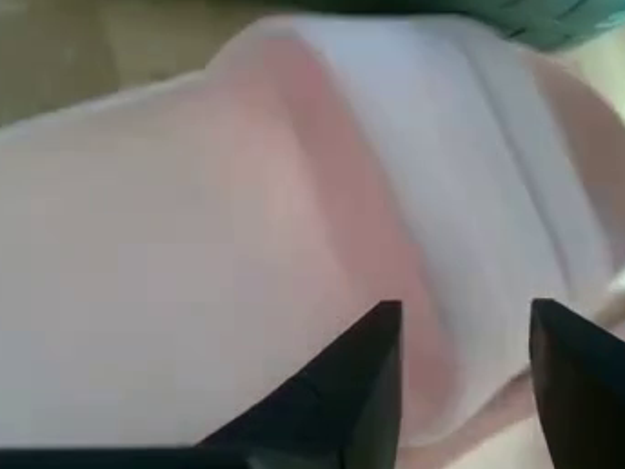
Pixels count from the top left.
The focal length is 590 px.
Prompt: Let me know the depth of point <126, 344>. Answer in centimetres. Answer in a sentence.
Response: From the lens, point <126, 344> is about 14.5 centimetres away.

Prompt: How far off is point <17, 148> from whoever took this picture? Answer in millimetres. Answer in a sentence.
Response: The camera sees point <17, 148> at a depth of 147 millimetres.

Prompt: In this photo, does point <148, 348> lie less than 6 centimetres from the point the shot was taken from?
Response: No

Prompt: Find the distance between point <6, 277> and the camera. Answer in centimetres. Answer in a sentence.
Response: From the lens, point <6, 277> is about 14.2 centimetres away.

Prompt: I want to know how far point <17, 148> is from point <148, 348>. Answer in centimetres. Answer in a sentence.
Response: Going straight from point <17, 148> to point <148, 348> covers 5.4 centimetres.

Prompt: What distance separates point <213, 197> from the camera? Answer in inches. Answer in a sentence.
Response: From the viewpoint of this photo, point <213, 197> is 6.1 inches away.

